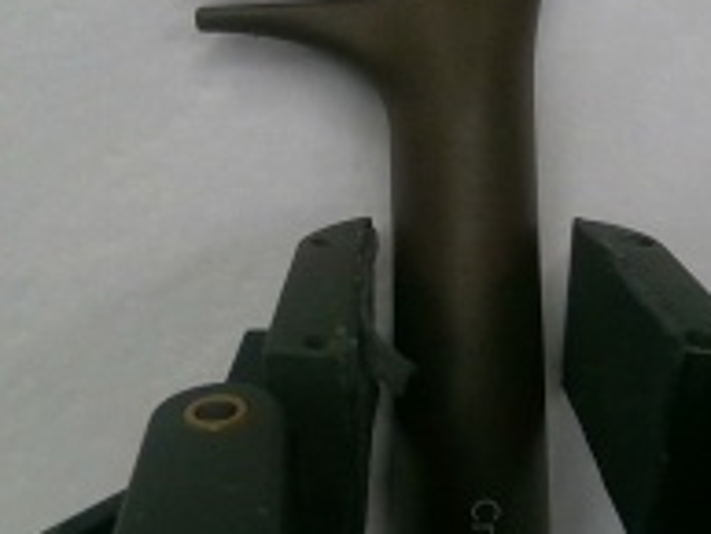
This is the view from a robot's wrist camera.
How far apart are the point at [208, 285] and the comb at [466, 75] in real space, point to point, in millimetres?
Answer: Straight line: 48 millimetres.
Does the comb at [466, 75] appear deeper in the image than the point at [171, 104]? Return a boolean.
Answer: False
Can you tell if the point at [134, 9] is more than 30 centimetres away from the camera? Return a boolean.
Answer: False
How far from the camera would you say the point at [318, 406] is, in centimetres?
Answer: Its depth is about 7.2 centimetres.
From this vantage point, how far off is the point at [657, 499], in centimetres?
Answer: 7.4 centimetres, roughly.
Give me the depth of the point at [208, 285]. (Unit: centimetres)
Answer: The depth is 11.6 centimetres.
